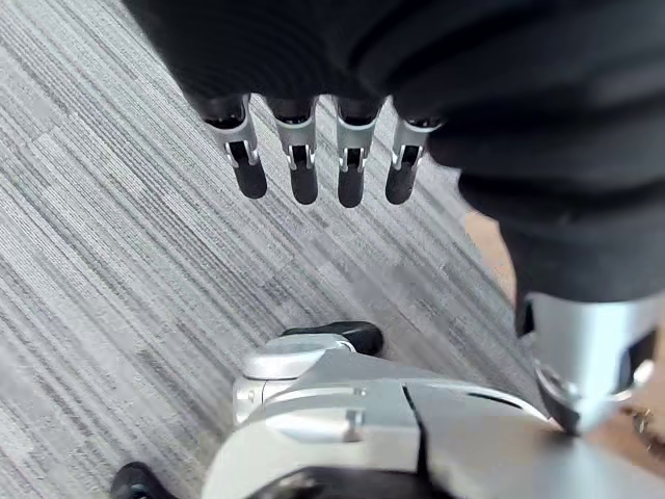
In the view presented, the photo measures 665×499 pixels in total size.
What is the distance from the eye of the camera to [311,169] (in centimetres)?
17.7

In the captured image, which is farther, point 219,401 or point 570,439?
point 219,401

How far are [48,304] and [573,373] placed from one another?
695 mm

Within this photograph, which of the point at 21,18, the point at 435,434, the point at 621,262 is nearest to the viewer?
the point at 621,262

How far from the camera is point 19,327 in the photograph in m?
0.50

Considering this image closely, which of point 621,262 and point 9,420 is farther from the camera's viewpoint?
point 9,420

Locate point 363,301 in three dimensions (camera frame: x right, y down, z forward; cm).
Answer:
(4.2, 8.5, 61.3)

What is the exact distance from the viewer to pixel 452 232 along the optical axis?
675 mm

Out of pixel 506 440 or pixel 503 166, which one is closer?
pixel 503 166

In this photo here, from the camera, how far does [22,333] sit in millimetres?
500

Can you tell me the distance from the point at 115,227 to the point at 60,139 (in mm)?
189

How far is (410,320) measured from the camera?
623 millimetres

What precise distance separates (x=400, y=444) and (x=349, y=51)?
90 mm

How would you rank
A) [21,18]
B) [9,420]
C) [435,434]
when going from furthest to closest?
1. [21,18]
2. [9,420]
3. [435,434]

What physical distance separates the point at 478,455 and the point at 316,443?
0.04 metres

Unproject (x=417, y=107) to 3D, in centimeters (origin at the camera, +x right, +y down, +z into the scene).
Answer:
(1.3, -2.6, 5.4)

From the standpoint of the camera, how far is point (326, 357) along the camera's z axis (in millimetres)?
212

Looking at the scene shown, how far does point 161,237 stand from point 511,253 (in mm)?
614

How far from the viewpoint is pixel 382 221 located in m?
0.65

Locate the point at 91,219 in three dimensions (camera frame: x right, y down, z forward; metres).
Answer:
(-0.434, -0.066, 0.549)

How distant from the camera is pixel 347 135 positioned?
0.431ft

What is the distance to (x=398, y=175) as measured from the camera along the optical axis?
0.15 meters

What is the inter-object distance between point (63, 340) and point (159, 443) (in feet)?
0.75
